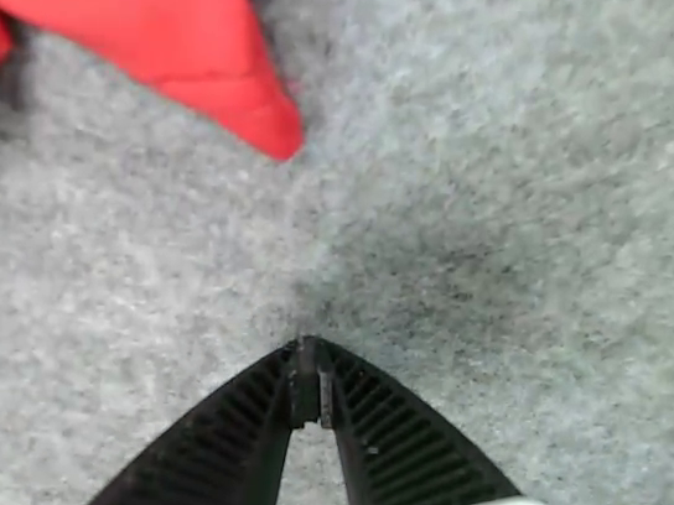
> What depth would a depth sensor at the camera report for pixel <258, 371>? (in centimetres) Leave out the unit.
11.1
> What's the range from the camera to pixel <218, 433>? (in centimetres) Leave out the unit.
9.5
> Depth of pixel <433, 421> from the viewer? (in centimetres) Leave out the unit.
9.7
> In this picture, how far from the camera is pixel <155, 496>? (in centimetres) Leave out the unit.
8.4
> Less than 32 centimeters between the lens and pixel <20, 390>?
Yes.
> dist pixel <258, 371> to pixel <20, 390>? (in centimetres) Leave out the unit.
7.0
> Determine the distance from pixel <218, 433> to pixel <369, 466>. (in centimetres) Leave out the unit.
2.6
